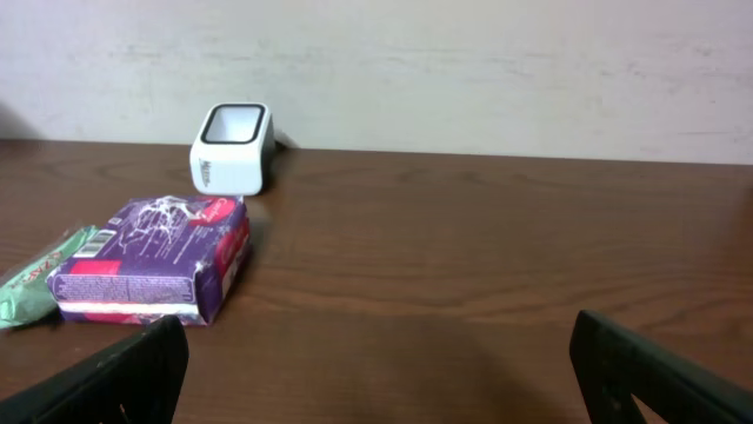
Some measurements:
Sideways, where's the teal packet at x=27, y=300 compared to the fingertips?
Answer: Left 258 mm
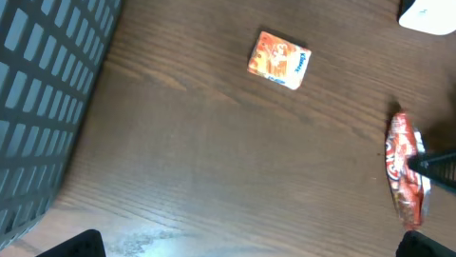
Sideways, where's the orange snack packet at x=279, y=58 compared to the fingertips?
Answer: Right 41 mm
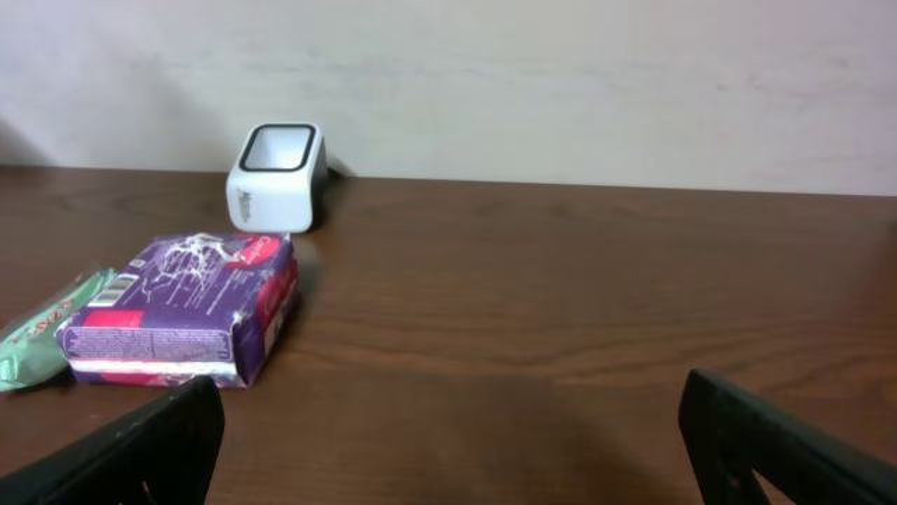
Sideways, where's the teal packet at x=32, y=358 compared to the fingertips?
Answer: Left 259 mm
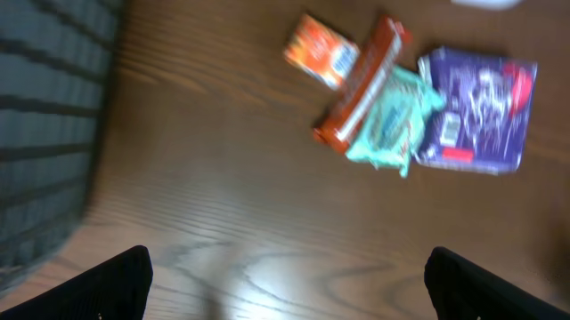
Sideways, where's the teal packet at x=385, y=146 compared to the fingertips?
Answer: Right 118 mm
